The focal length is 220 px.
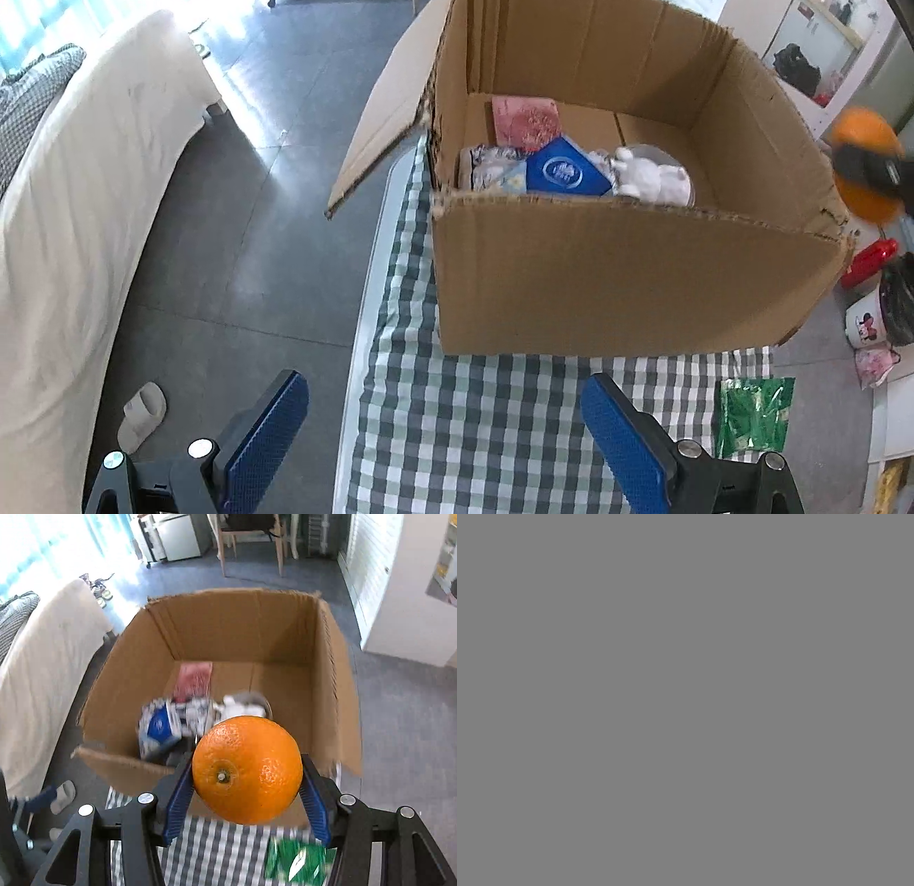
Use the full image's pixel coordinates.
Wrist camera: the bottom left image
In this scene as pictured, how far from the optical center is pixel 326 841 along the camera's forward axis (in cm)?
6.0

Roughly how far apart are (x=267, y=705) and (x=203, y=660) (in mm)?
162

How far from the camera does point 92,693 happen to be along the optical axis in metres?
0.257

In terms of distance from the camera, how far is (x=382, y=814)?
0.196 ft

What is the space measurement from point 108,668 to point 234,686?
0.212 m

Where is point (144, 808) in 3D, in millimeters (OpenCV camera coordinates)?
(-34, 42, 71)

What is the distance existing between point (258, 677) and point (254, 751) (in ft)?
0.963

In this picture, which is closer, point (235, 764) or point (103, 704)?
point (235, 764)

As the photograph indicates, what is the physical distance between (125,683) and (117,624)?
5.202ft

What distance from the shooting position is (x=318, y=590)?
1211 millimetres

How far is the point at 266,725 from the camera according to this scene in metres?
0.095

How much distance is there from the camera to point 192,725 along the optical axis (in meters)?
0.301

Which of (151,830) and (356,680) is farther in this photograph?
(356,680)

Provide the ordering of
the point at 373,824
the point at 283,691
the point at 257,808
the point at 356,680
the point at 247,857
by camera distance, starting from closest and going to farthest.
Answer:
the point at 373,824, the point at 257,808, the point at 247,857, the point at 283,691, the point at 356,680

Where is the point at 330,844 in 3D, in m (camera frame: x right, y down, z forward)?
(0.036, 0.053, 0.059)

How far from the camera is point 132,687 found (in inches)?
13.37

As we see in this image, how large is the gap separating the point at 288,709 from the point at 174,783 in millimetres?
270

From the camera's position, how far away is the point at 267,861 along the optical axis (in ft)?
0.734

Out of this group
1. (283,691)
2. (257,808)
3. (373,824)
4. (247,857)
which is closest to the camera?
(373,824)

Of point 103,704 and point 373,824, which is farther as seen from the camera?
point 103,704

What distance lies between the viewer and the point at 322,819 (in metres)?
0.067

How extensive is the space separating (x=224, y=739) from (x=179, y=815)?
40mm

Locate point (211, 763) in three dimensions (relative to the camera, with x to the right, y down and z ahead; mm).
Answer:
(-7, 27, 89)
